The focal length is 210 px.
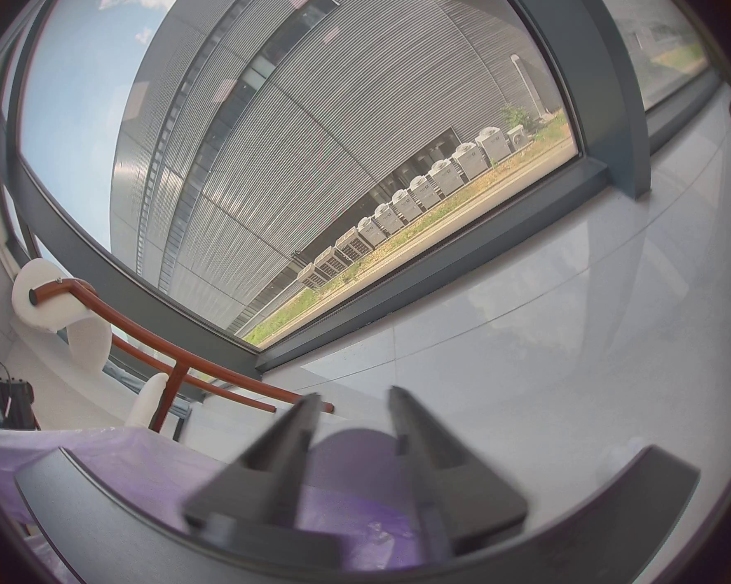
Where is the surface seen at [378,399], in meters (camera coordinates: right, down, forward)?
(0.031, 0.248, 0.466)

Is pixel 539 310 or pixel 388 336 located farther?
pixel 388 336

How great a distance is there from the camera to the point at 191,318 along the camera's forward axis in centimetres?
79.7

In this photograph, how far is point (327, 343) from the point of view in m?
0.717

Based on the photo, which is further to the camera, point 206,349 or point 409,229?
point 206,349

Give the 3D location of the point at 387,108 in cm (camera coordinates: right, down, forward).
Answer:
(4.4, -34.0, 31.9)

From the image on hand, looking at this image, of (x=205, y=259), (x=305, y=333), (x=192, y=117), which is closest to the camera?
(x=192, y=117)

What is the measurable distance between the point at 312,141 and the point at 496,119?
1.226ft

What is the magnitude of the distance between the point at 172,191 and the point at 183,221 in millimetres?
100

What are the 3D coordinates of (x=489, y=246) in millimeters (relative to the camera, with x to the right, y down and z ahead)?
(265, -95, 417)

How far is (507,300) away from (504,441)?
25.3 centimetres

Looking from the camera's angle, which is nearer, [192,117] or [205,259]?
[192,117]

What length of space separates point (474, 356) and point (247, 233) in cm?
61.2

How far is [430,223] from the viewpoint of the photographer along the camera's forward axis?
0.498 m

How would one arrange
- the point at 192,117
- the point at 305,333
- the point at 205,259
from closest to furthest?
the point at 192,117 → the point at 205,259 → the point at 305,333

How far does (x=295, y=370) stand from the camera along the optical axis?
0.783 metres

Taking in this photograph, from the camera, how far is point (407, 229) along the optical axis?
51.4 cm

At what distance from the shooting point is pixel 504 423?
0.272 metres

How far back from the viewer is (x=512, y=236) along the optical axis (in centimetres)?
39.3

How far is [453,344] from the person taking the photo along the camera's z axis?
0.415 metres

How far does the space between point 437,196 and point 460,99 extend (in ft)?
0.691

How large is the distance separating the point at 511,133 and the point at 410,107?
8.65 inches

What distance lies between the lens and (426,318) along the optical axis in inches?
19.63
